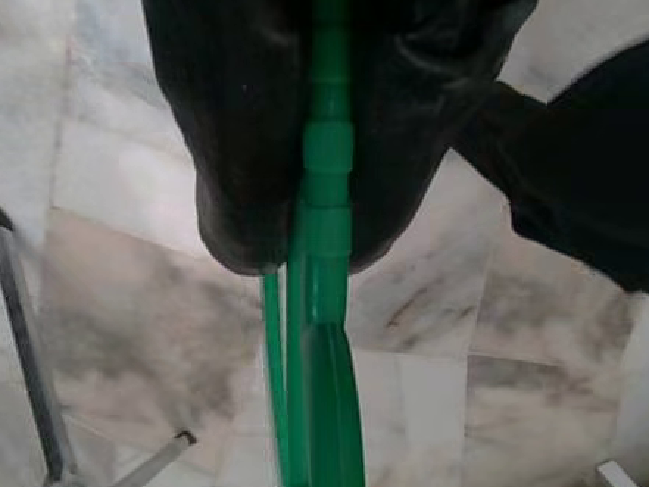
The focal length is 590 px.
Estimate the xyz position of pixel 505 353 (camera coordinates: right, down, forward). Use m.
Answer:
(0.294, 0.182, 0.969)

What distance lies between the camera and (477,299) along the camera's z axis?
0.91m

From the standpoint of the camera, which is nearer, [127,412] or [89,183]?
[89,183]

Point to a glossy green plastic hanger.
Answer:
[327,406]

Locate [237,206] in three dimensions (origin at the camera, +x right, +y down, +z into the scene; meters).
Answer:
(-0.011, -0.004, 0.073)

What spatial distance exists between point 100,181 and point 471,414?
2.318 ft

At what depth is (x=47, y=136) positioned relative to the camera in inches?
26.01

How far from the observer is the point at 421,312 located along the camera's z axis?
0.90 metres

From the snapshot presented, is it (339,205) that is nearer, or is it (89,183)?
(339,205)

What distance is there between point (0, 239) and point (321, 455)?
2.253 ft

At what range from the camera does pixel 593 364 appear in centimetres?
103.1

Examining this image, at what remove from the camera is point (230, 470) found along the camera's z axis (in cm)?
92.8

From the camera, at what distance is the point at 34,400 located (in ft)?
1.74

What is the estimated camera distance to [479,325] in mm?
933

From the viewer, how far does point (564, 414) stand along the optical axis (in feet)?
3.49

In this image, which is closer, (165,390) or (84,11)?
(84,11)

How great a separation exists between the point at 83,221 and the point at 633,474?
114.9 cm

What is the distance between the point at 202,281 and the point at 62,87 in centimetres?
29.1
